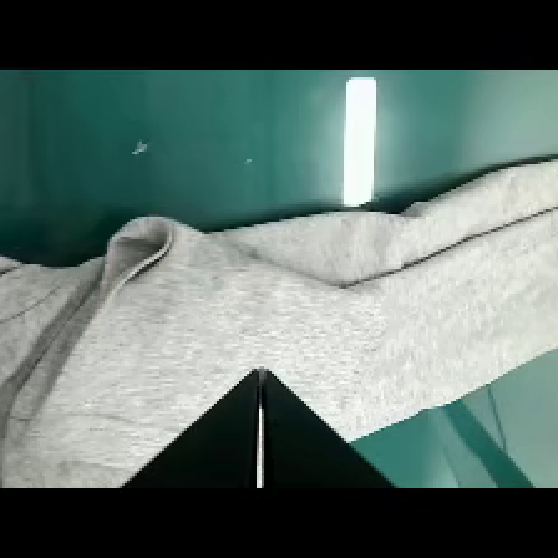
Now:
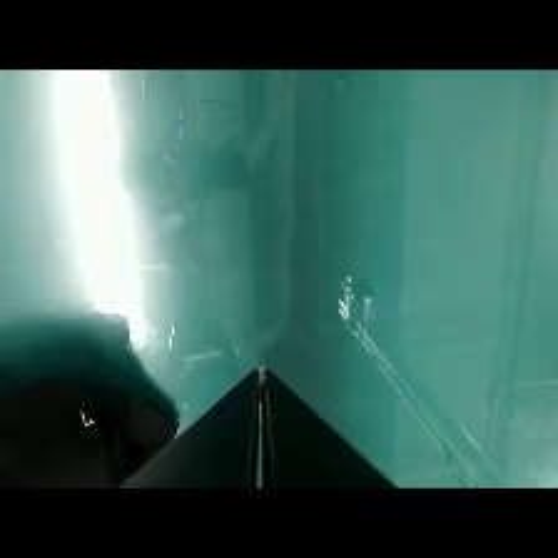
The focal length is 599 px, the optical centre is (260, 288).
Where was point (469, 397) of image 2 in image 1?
out of view
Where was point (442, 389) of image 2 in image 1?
out of view
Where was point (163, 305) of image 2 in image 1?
out of view
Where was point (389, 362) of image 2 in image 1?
out of view
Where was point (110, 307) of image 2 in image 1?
out of view
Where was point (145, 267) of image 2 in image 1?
out of view
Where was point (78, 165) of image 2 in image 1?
out of view
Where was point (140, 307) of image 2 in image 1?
out of view
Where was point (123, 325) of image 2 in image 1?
out of view
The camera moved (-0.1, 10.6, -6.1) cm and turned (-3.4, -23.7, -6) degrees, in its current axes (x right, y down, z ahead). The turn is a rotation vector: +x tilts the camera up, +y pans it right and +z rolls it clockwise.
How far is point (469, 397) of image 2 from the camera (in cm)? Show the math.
Same point in image 1: out of view, so can't triangulate
Estimated depth ≈ 41.9 cm
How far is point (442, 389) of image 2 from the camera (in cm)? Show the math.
Same point in image 1: out of view, so can't triangulate
Estimated depth ≈ 41.3 cm
